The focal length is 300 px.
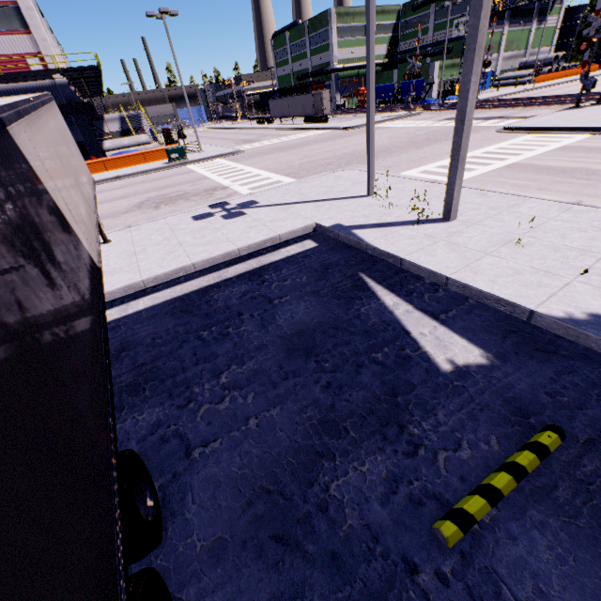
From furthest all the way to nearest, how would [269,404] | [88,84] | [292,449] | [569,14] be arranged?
[569,14] > [88,84] > [269,404] > [292,449]

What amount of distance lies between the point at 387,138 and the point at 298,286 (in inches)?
805

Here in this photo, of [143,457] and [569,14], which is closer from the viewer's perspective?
[143,457]

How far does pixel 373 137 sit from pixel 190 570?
10.7 meters

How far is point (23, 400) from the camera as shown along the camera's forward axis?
2.01 meters

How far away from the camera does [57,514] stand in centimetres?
188

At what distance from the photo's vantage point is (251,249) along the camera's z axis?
840 cm

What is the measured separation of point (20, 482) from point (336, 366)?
13.8 feet

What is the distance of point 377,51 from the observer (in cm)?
5841

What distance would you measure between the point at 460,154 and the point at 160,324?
7.81m

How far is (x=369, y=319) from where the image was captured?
6145mm

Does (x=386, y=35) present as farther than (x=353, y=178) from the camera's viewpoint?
Yes

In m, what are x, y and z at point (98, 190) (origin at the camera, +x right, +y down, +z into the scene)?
(-13.74, -7.49, 20.41)

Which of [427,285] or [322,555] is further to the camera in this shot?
[427,285]

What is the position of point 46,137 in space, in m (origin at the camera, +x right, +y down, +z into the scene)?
(-5.31, -3.41, 6.29)

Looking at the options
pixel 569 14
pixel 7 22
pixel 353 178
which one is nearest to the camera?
pixel 353 178

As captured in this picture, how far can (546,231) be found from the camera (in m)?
6.65

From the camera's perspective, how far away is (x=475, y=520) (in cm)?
331

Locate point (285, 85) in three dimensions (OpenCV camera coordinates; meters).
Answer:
(-3.47, -51.14, 71.62)

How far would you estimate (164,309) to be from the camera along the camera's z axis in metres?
7.12

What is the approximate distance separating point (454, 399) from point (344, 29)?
7058 centimetres

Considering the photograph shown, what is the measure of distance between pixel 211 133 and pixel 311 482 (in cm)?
6237

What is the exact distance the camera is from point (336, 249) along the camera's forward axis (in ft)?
28.3
